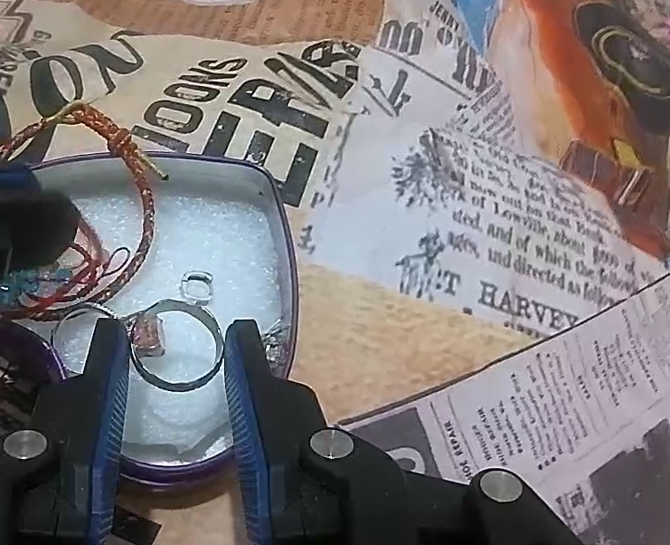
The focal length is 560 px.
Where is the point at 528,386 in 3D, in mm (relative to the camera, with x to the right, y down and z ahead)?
(72, 41, 192)

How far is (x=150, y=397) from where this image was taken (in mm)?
130

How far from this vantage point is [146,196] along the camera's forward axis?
0.518ft

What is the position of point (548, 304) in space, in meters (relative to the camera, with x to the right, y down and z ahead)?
(0.086, 0.014, 0.212)

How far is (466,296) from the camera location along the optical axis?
0.204m

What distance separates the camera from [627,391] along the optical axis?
201 mm

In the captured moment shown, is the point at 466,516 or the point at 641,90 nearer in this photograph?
the point at 466,516

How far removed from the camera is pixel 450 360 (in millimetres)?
189

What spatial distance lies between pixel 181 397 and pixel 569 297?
0.161 meters

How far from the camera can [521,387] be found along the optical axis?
191 mm

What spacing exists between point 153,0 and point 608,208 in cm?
35.5

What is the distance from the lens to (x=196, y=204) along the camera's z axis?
0.166m

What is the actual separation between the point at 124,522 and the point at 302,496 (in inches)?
3.32

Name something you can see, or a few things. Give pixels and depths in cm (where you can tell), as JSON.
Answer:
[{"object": "red-and-gold braided cord", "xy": [146, 192]}, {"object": "silver ring", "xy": [175, 354]}, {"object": "small square ring", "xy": [200, 285]}, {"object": "purple heart-shaped tin", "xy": [280, 236], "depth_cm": 16.2}]

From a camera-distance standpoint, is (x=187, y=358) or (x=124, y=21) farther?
(x=124, y=21)

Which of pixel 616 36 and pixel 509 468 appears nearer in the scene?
pixel 509 468

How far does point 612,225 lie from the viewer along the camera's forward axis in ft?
0.833

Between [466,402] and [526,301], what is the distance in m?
0.051
